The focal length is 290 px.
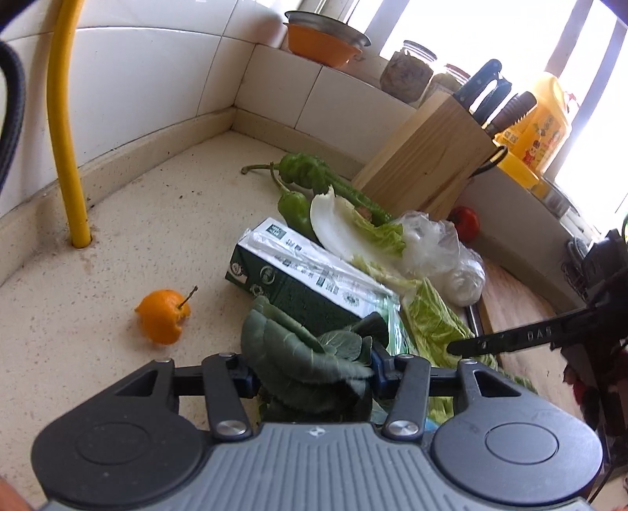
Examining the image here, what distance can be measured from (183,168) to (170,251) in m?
0.15

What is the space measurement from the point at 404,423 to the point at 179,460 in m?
0.05

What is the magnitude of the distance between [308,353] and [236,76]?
19.08 inches

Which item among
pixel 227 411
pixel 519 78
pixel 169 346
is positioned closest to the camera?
pixel 227 411

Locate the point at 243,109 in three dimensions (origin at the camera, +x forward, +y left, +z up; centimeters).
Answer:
(46.3, 12.8, 29.4)

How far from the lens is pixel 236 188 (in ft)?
1.11

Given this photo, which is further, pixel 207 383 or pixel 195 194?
pixel 195 194

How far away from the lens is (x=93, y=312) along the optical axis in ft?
0.52

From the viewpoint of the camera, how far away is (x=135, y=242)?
21.6cm

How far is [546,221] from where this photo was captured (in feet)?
1.54

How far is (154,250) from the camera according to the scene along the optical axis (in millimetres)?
221

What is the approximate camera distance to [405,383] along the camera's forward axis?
8.4cm

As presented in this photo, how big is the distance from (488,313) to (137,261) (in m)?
0.39

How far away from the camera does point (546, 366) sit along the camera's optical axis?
30.3cm

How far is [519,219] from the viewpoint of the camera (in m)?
0.48

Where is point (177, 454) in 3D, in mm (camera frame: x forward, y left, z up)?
(48, 29, -38)

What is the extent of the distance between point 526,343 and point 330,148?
0.42 meters

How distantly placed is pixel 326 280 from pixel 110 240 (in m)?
0.18

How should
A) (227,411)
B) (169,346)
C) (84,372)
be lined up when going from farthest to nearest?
1. (169,346)
2. (84,372)
3. (227,411)

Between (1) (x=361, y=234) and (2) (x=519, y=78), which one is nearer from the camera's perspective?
(1) (x=361, y=234)

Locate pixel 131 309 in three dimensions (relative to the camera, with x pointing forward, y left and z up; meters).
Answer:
(0.176, 0.128, -0.025)

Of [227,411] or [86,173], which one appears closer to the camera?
[227,411]

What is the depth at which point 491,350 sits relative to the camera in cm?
20.4
